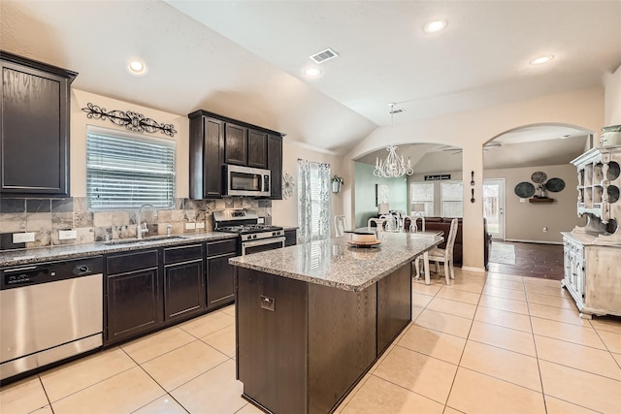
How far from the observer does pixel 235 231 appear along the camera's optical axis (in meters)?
3.74

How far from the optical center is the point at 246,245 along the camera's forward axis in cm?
363

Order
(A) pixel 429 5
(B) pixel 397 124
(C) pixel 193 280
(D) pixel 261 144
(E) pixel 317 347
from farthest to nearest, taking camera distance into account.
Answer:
(B) pixel 397 124, (D) pixel 261 144, (C) pixel 193 280, (A) pixel 429 5, (E) pixel 317 347

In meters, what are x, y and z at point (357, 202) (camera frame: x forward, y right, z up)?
(7.42, 1.28, 0.13)

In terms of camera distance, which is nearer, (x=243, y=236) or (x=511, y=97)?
(x=243, y=236)

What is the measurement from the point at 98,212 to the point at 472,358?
12.9 ft

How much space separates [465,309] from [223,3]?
417cm

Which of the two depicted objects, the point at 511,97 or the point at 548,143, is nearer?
the point at 511,97

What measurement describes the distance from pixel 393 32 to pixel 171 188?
3226 millimetres

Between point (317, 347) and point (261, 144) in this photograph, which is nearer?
point (317, 347)

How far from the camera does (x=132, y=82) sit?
2.96 m

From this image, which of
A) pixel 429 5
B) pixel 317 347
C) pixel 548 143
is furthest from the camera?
pixel 548 143

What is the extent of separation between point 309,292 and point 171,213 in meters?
2.77

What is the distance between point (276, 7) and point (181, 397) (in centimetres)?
323

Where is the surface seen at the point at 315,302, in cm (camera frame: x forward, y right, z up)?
(158, 3, -56)

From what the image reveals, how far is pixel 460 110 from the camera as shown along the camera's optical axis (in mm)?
5066

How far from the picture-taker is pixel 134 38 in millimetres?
2580

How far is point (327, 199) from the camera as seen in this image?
629 cm

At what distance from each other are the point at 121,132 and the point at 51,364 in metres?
2.34

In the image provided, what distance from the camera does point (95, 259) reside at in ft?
7.85

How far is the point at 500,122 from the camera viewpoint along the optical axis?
4.79m

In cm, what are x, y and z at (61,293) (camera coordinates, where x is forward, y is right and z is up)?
(221, -203, -70)

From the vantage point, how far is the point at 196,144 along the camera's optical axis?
143 inches
